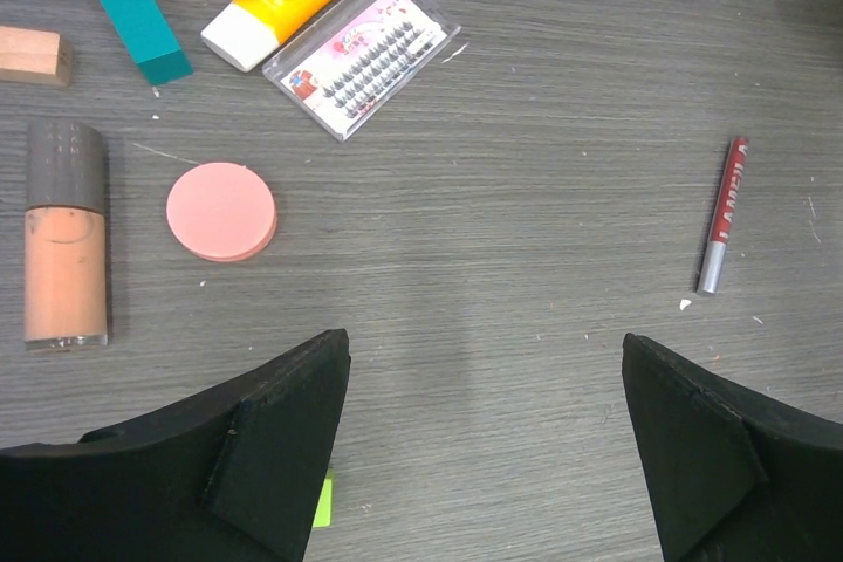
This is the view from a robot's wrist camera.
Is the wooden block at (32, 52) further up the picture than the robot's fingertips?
Yes.
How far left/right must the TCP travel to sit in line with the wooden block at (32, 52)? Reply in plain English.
I'd say 242 millimetres to the left.
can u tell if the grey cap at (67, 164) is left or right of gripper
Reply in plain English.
For the grey cap at (67, 164), it's left.
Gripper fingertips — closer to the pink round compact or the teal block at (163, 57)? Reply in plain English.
The pink round compact.
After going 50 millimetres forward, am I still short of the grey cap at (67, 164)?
yes
